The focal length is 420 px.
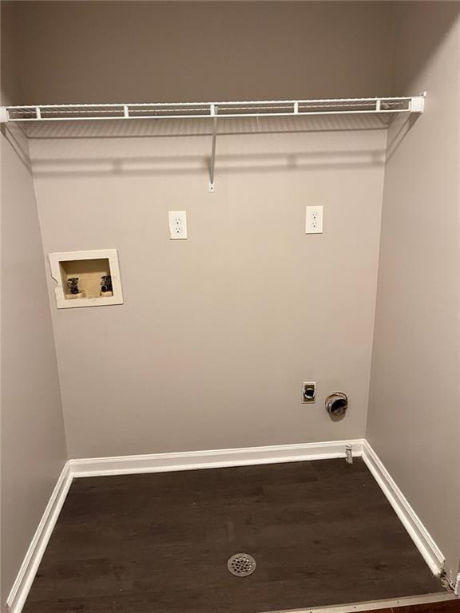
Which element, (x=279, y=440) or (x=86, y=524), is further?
(x=279, y=440)

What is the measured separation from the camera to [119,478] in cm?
207

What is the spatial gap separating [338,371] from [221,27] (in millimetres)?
1583

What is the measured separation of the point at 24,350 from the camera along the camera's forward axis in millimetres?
1578

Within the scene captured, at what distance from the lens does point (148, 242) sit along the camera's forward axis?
1824 mm

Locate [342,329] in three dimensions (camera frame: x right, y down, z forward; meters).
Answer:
(0.54, 0.11, 2.02)

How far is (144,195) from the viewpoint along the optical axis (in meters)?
1.77

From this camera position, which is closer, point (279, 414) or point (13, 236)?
point (13, 236)

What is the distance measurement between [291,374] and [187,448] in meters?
0.64

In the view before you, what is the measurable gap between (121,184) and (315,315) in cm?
104

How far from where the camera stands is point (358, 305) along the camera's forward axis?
78.3 inches

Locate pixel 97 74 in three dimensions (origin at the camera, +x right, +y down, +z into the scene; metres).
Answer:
(-0.52, -0.91, 1.64)

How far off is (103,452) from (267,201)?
1448 mm

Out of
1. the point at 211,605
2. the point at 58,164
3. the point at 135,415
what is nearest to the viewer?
the point at 211,605

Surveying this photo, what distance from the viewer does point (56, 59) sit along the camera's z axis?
1.61m

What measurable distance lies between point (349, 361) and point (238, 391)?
22.3 inches

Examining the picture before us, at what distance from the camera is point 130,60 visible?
1637 millimetres

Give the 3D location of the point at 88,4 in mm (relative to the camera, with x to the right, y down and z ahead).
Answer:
(-532, -1134, 1573)

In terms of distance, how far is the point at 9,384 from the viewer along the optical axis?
1451mm

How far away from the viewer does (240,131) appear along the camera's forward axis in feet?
5.73

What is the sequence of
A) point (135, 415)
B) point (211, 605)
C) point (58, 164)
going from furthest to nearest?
point (135, 415) → point (58, 164) → point (211, 605)

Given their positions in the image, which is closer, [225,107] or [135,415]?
[225,107]

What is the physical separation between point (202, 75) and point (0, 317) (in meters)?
1.19
